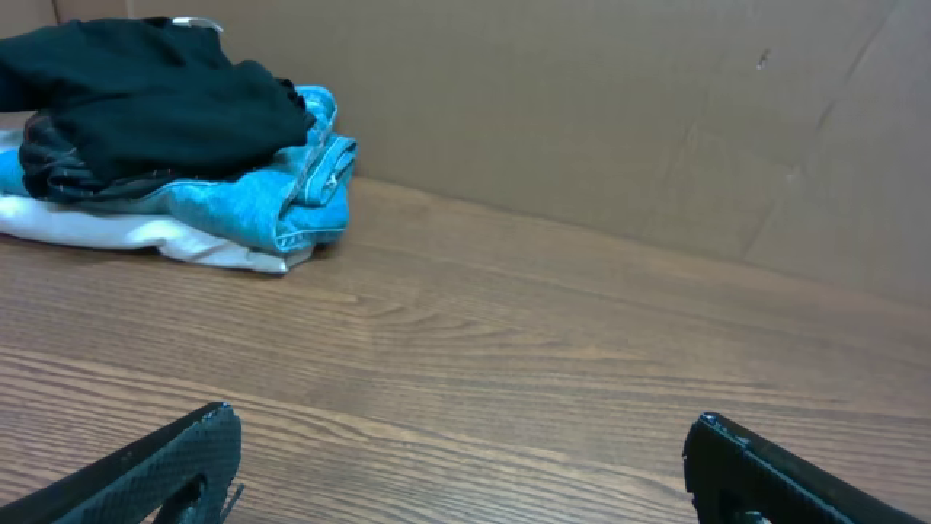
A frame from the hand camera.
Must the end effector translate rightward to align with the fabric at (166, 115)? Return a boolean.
False
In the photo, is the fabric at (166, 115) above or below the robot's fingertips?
Above
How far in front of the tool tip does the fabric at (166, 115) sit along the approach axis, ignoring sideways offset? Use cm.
29.0 cm
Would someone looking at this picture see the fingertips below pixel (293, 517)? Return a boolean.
False
